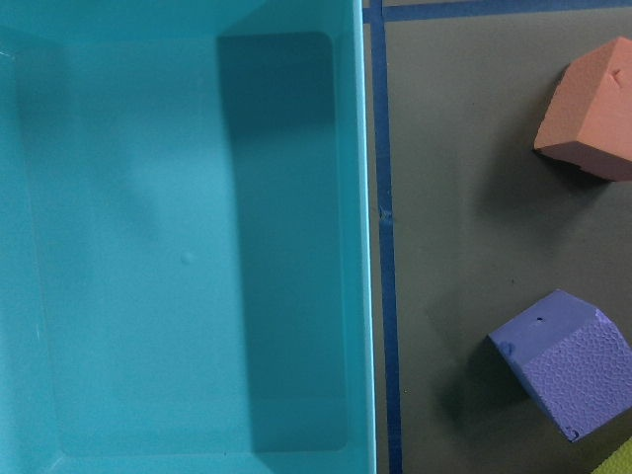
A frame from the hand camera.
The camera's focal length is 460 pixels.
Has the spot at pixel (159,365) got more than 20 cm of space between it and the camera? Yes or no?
Yes
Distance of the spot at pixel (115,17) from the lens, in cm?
27 cm or so.
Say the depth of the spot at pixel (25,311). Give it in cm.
It's about 33 cm away.
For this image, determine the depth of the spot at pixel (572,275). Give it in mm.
Depth: 326 mm.
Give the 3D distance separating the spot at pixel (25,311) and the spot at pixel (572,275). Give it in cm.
About 39 cm, straight-line.
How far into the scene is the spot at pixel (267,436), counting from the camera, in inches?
It's about 14 in away.
